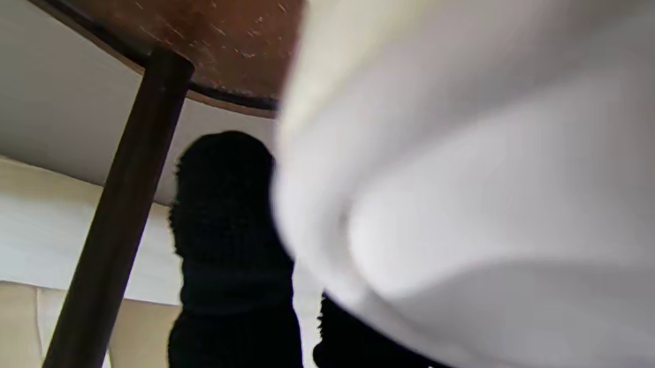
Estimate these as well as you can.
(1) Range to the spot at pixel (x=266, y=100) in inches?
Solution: The camera's distance to the spot at pixel (x=266, y=100) comes out to 8.3 inches.
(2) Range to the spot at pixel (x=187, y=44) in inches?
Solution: The camera's distance to the spot at pixel (x=187, y=44) comes out to 7.3 inches.
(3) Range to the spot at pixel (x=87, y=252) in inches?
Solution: The camera's distance to the spot at pixel (x=87, y=252) comes out to 6.6 inches.
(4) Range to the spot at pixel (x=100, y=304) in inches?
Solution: The camera's distance to the spot at pixel (x=100, y=304) comes out to 6.4 inches.
